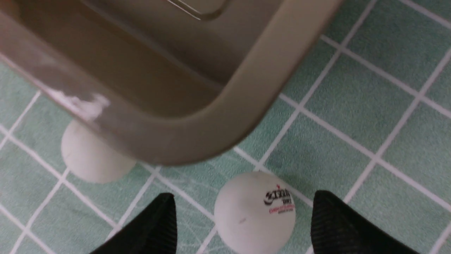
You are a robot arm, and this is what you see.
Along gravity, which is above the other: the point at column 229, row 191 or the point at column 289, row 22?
The one that's higher is the point at column 289, row 22.
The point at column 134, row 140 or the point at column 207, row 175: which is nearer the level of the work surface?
The one that's lower is the point at column 207, row 175.
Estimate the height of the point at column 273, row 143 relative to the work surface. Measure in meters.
Measured up from the work surface, the point at column 273, row 143 is at 0.000 m.
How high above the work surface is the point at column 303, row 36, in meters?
Relative to the work surface, the height of the point at column 303, row 36 is 0.090 m.
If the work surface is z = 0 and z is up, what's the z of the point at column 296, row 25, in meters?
The point at column 296, row 25 is 0.089 m above the work surface.
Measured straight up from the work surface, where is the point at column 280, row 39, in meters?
Relative to the work surface, the height of the point at column 280, row 39 is 0.089 m.
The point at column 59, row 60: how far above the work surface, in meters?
Measured up from the work surface, the point at column 59, row 60 is at 0.089 m.
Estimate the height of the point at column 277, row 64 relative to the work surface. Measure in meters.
The point at column 277, row 64 is 0.090 m above the work surface.
